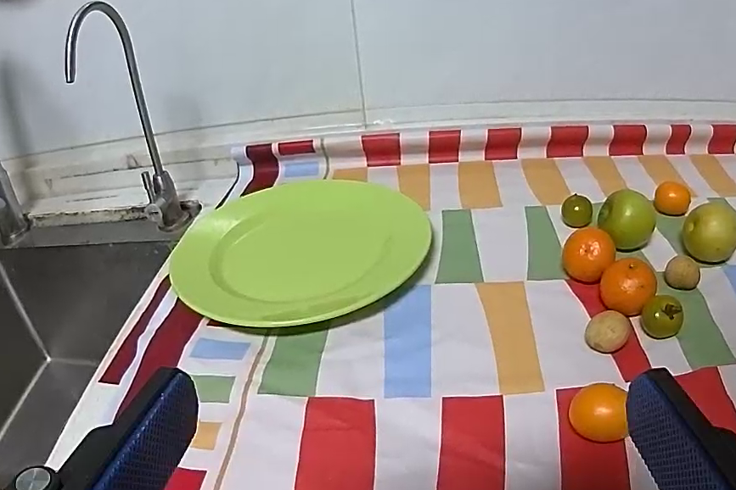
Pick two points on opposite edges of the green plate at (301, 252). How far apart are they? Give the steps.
Real size ≈ 21.9 cm
Edges: (172, 287), (429, 219)
Size in pixels = √((429 - 172)² + (287 - 219)²) = 266 px
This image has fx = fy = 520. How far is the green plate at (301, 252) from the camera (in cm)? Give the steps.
Depth = focal length × real size / size in pixels = 520 × 21.9 / 266 = 42.8 cm
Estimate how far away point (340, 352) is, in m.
0.334
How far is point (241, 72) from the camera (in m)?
0.558
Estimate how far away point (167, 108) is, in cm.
57.9
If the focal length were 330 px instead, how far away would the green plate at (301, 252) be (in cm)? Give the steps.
Depth = focal length × real size / size in pixels = 330 × 21.9 / 266 = 27.2 cm
